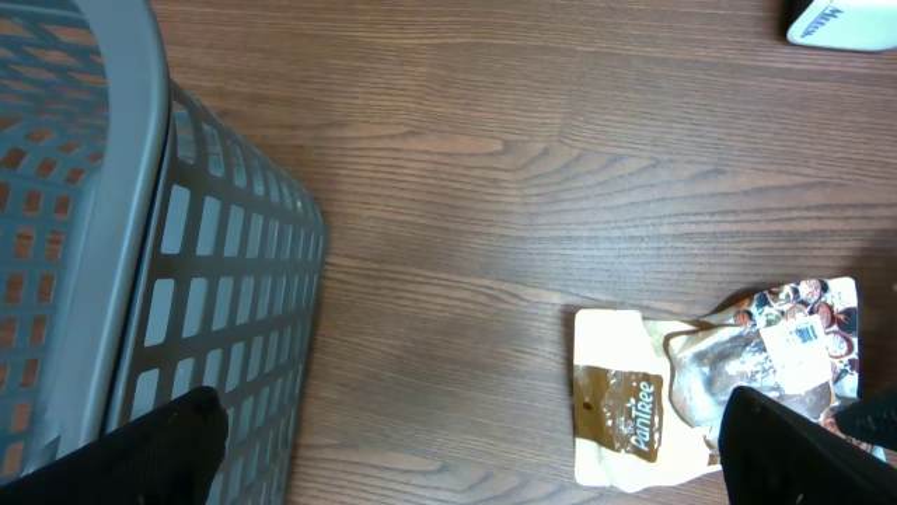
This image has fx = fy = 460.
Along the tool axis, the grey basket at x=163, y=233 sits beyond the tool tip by 8 cm.
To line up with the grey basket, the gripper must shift left.
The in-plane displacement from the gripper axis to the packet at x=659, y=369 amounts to 17 cm to the right and 17 cm down.
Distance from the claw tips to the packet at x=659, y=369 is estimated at 32 cm.
